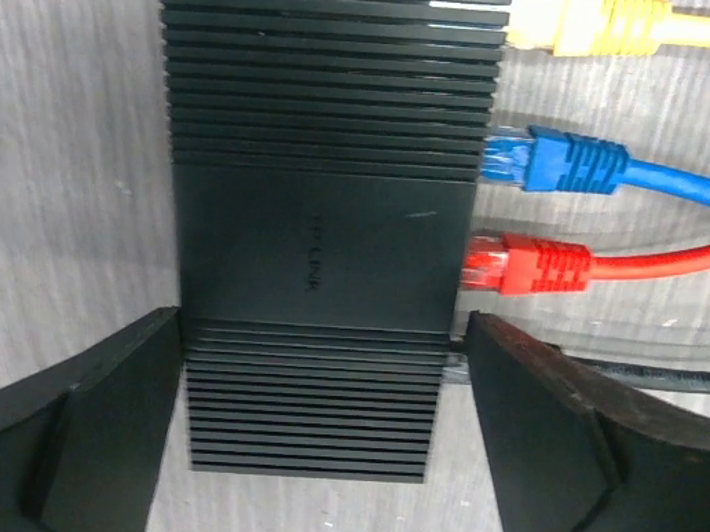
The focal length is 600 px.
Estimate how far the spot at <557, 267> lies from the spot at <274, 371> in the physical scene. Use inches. 2.9 inches.
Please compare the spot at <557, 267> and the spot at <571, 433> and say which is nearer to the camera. The spot at <571, 433>.
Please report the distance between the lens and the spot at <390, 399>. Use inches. 6.1 inches.
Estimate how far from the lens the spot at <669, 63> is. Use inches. 5.5 inches.
